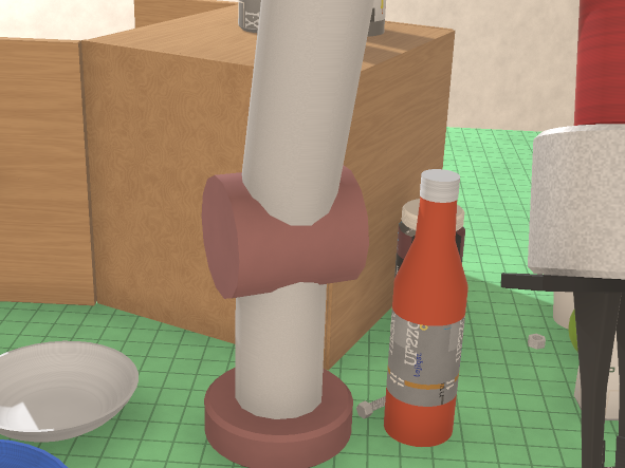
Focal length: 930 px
Q: Give me the depth of the bottle near column 427, row 321.
[A] 48.5 inches
[B] 29.0 inches
A: B
Q: How far away does the point at column 292, row 438 sit from the point where this was shot?
[A] 19.7 inches
[B] 28.8 inches
A: B
Q: Checking: how far is the bowl near column 51, row 390 from my camera right now?
[A] 18.8 inches
[B] 33.0 inches
[C] 100.8 inches
[D] 57.6 inches
A: B
Q: What's the distance to the bolt near column 369, row 407 from the camera position?
[A] 57.1 inches
[B] 32.1 inches
[C] 18.1 inches
[D] 101.3 inches
A: B
Q: Please give distance of the bolt near column 369, row 407 from the bottle near column 427, row 321.
[A] 12.6 inches
[B] 4.8 inches
[C] 20.4 inches
[D] 7.7 inches
A: B
Q: What distance separates the point at column 464, row 263 from the camera?
[A] 85.0 inches
[B] 44.6 inches
A: B
Q: In this image, is the point at column 216, row 370 over 20 inches away from the camera?
[A] No
[B] Yes
A: B
Q: What is the distance between the camera and the point at column 586, row 212?
[A] 23.5 inches
[B] 38.7 inches
[C] 14.3 inches
A: C
